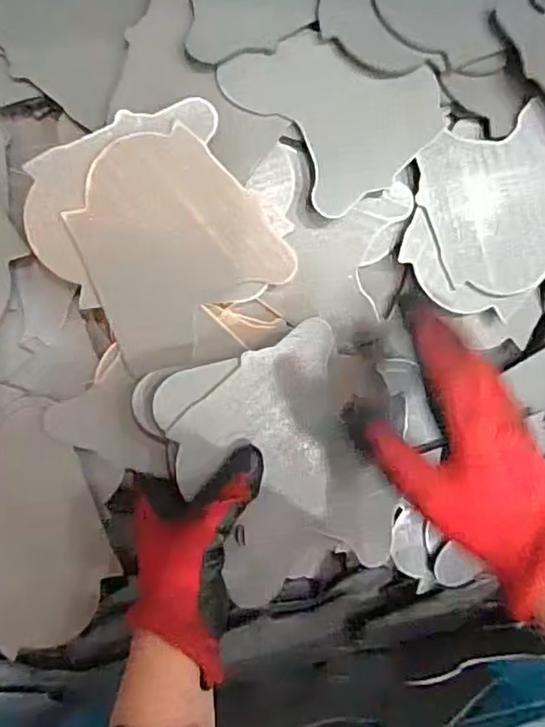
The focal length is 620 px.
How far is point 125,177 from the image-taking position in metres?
0.383

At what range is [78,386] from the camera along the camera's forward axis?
41.1 centimetres

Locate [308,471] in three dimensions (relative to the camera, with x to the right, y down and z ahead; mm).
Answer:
(23, 70, 412)

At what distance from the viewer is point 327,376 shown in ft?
1.328

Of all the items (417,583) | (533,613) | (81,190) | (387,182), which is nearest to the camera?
(533,613)

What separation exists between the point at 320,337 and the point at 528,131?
0.229 metres

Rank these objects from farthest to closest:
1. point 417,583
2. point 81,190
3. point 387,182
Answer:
point 417,583 → point 387,182 → point 81,190

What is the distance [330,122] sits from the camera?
42.2 centimetres

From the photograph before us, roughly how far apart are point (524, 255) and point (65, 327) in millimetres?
333

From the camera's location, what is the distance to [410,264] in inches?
17.73

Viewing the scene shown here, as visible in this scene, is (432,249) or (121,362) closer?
(121,362)

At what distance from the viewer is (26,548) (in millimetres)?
417

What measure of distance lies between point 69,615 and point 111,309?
20.5cm

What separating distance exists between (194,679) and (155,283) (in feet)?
0.773

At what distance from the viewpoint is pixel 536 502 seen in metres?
0.322

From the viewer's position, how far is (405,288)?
17.82 inches

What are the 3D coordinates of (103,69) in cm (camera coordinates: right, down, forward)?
(-11.1, -19.4, 39.3)

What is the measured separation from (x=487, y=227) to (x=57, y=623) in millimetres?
406

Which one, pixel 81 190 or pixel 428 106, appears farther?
pixel 428 106

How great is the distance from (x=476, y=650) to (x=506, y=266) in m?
0.295

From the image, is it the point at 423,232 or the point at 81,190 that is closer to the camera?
the point at 81,190

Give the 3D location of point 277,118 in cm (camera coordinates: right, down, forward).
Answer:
(0.3, -16.7, 41.3)

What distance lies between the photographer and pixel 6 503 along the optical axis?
1.360 ft
